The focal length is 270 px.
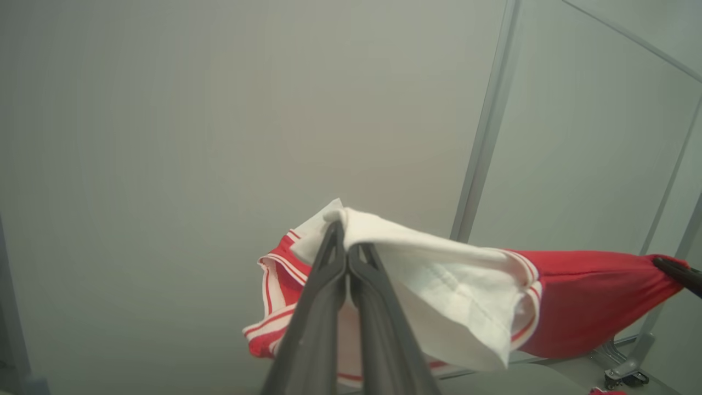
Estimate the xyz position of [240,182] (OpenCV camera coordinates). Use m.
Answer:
(-0.212, -0.051, 0.522)

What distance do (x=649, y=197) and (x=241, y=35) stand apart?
128.5cm

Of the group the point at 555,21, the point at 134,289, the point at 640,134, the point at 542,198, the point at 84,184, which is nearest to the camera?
the point at 84,184

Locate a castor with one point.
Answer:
[625, 376]

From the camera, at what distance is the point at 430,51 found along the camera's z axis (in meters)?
0.534

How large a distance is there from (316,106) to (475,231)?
1.503 ft

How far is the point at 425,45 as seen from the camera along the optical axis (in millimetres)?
529

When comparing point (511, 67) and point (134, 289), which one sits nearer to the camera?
point (134, 289)

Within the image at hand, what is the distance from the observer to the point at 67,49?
0.377m

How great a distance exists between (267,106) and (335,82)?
0.443ft

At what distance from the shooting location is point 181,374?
1.863 ft

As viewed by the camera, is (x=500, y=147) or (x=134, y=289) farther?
(x=500, y=147)

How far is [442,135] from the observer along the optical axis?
0.588 m

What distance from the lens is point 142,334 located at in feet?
1.708

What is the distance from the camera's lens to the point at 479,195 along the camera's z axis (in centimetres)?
62.0

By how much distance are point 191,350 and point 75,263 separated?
0.895ft

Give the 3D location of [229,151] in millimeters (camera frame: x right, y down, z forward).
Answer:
(-224, -107, 500)

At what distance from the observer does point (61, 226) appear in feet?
1.417
